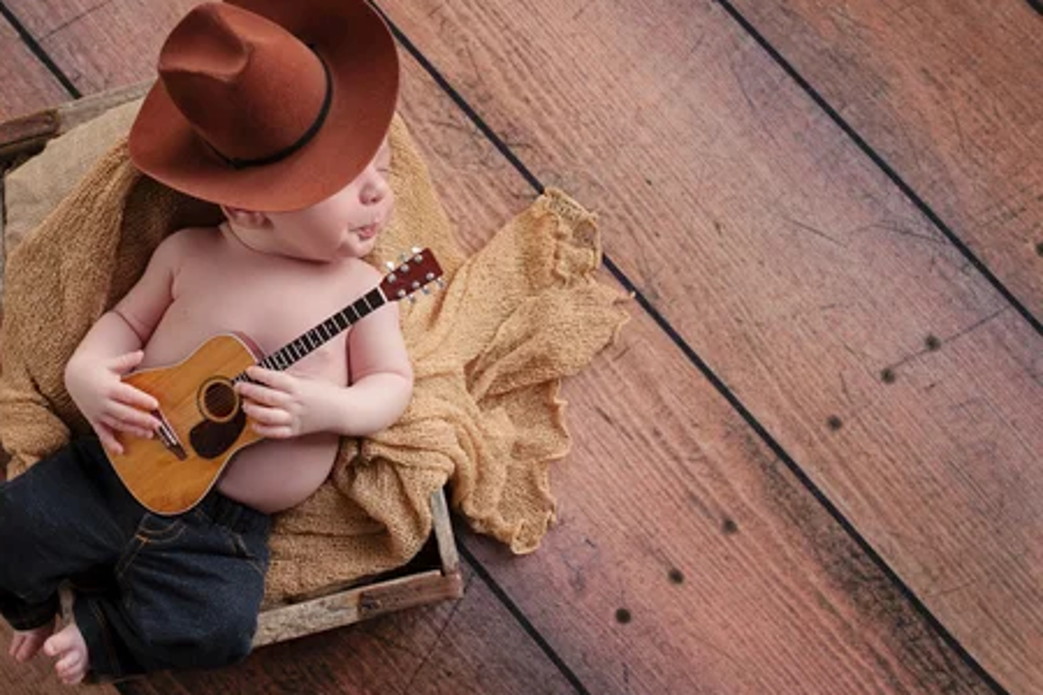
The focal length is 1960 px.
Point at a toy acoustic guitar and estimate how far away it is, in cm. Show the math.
Position in the image: (219, 404)
Edge pixels: (121, 480), (427, 249)
Size in pixels = √((427 - 121)² + (480 - 249)²) = 383 px
Real size ≈ 20.9 cm
Distance from the camera = focal length · real size / size in pixels = 1960 · 20.9 / 383 = 107.0 cm
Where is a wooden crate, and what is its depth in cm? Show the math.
Position in the image: (274, 619)
Edge pixels: (5, 123), (395, 610)
Size in pixels = √((395 - 5)² + (610 - 123)²) = 624 px
Real size ≈ 35.4 cm
Distance from the camera = focal length · real size / size in pixels = 1960 · 35.4 / 624 = 111.2 cm
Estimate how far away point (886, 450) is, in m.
1.20
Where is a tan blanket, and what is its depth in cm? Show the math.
Position in the image: (446, 339)
Edge pixels: (5, 306), (562, 404)
Size in pixels = √((562 - 5)² + (404 - 306)²) = 566 px
Real size ≈ 33.0 cm
Distance from the camera = focal length · real size / size in pixels = 1960 · 33.0 / 566 = 114.3 cm
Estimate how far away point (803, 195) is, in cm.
123.1
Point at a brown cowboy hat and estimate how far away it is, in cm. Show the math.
Position in the image: (270, 93)
Edge pixels: (144, 172), (385, 24)
Size in pixels = √((385 - 144)² + (172 - 24)²) = 283 px
Real size ≈ 14.3 cm
Distance from the camera = focal length · real size / size in pixels = 1960 · 14.3 / 283 = 99.0 cm
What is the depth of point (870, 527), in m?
1.20
